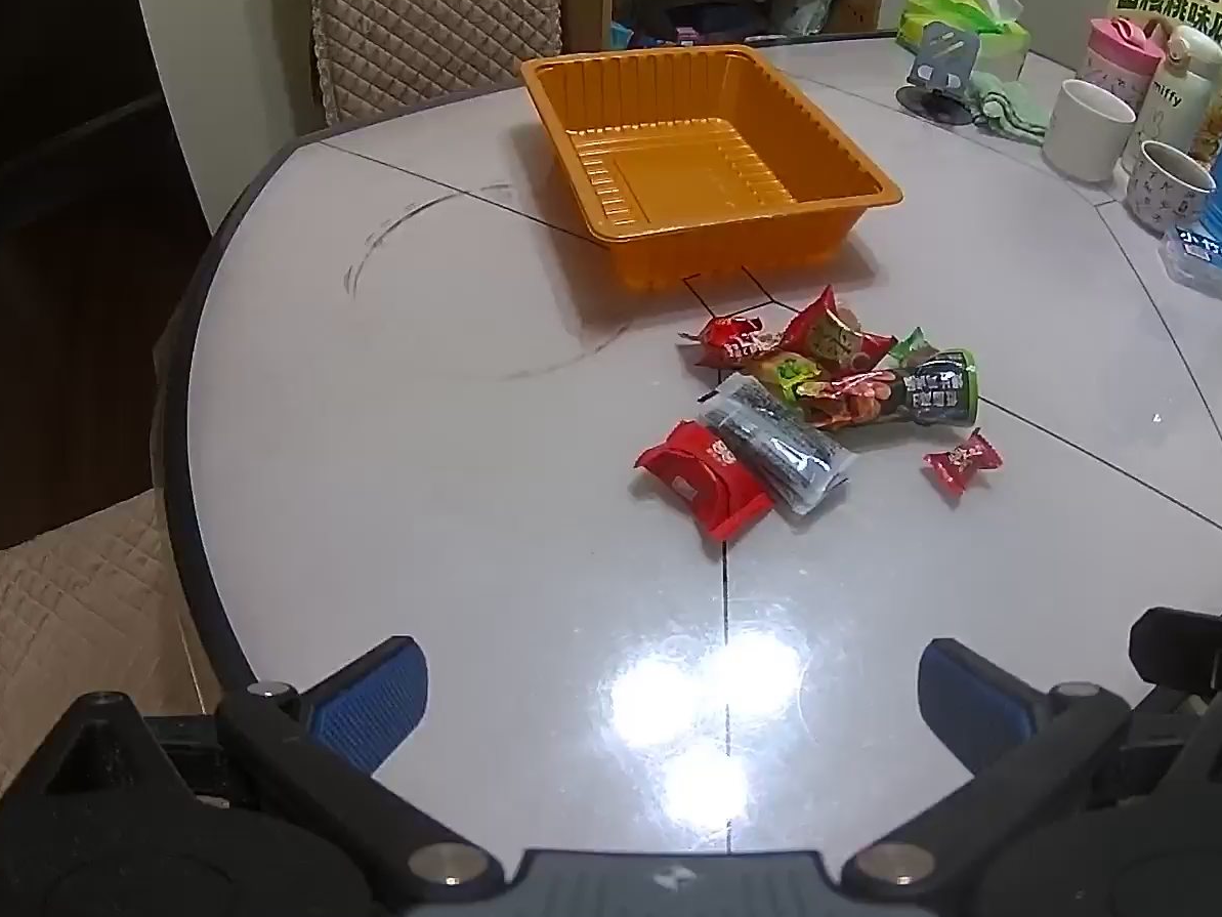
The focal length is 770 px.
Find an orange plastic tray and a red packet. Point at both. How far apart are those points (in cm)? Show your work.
Orange plastic tray: pixel (694, 159), depth ≈ 60.5 cm
Red packet: pixel (694, 460), depth ≈ 38.2 cm
Gap across the image ≈ 25.1 cm
Depth gap = 60.5 - 38.2 = 22.3 cm
Straight-line distance = √(gap across the image² + depth gap²) = √(25.1² + 22.3²) = 33.6 cm
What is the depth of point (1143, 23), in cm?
66.7
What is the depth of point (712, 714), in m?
0.335
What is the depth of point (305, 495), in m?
0.387
